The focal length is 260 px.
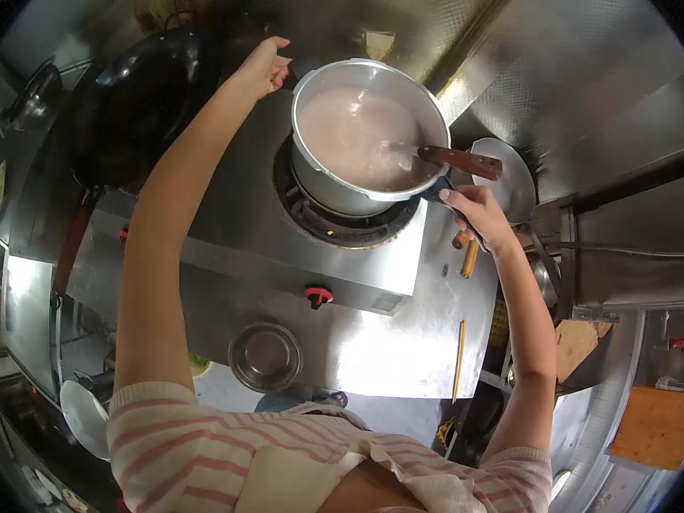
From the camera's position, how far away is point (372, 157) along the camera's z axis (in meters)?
0.385

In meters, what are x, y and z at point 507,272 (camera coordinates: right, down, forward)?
(0.231, 0.022, 0.313)

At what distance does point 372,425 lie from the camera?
49.18 inches

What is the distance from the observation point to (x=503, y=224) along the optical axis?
301 millimetres

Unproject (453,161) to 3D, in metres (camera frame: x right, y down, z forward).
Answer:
(0.147, -0.125, 0.307)

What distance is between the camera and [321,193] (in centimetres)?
41.5

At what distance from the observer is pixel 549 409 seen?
218 millimetres

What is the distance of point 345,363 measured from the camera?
616 millimetres

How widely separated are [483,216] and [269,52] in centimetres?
35.0

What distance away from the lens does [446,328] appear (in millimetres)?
646

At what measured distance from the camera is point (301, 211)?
1.477 feet

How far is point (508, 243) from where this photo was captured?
0.303 m

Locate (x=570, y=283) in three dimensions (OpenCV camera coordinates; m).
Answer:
(0.587, 0.068, 0.482)
